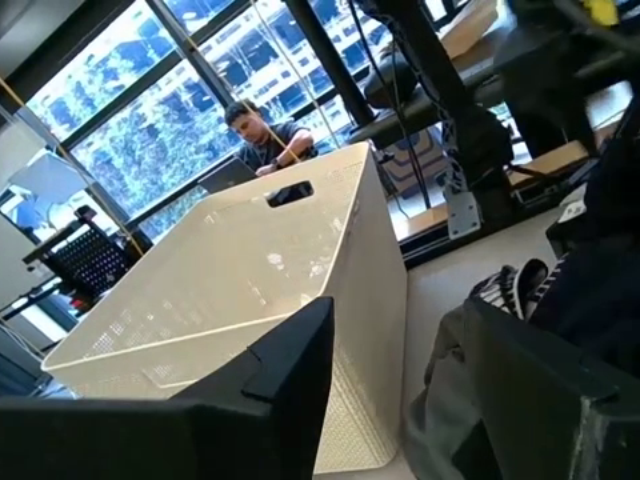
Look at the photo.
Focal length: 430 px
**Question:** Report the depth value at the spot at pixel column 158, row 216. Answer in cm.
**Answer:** 383.6 centimeters

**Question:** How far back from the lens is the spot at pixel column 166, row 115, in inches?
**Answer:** 138.3 inches

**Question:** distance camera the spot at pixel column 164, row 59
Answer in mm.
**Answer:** 3312 millimeters

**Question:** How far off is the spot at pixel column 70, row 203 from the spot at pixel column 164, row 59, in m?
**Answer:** 1.389 meters

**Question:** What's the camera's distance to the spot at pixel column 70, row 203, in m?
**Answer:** 3.597 meters

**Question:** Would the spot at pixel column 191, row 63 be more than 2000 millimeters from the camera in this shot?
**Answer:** yes

